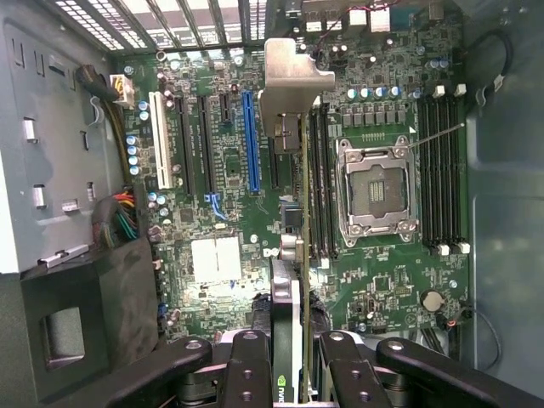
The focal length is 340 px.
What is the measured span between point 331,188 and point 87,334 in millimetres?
227

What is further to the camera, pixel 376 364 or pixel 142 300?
pixel 142 300

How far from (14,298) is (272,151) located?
218 mm

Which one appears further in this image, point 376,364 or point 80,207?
point 80,207

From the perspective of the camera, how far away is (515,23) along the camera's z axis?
25.3 cm

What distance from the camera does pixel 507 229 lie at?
28.0 cm

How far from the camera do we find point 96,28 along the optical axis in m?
0.247

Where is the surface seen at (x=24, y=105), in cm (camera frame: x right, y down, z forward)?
(-14.1, -5.8, 18.9)

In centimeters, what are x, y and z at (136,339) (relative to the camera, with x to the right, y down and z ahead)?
(-10.3, 10.1, 25.5)

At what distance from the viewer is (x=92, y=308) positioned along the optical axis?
0.200m

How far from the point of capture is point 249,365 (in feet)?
0.286

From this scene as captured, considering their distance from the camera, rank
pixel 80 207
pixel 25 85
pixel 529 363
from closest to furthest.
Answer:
pixel 25 85, pixel 80 207, pixel 529 363

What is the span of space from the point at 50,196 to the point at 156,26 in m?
0.151

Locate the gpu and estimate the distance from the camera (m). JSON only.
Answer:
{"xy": [284, 306], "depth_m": 0.131}

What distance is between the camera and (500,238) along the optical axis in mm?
289

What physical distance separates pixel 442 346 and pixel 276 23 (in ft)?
1.191

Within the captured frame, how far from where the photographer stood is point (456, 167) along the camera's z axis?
31.9cm

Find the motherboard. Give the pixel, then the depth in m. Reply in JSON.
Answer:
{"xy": [229, 254], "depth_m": 0.318}

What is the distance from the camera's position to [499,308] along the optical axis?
0.296 metres
